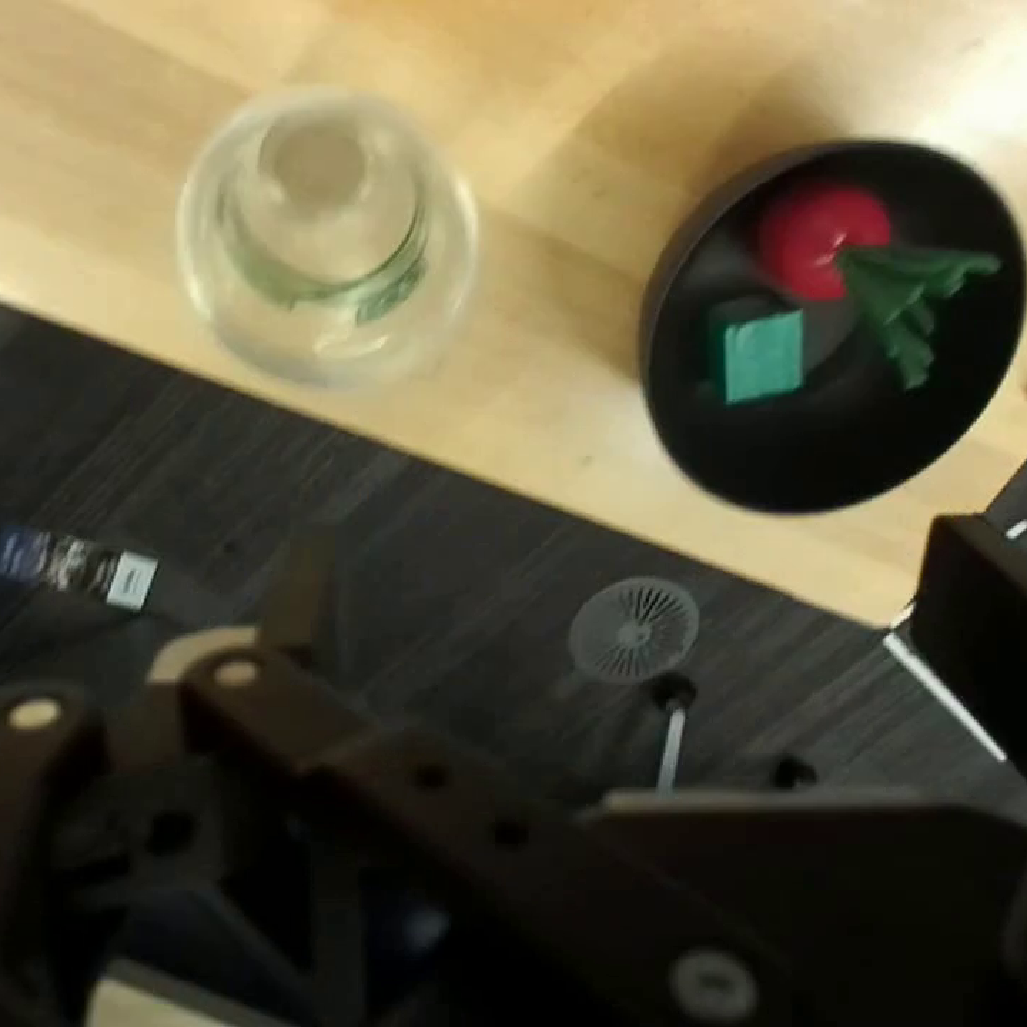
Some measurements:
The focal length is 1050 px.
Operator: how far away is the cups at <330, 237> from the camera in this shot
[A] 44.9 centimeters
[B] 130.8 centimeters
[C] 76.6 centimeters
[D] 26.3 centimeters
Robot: A
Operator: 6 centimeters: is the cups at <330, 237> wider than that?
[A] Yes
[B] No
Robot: A
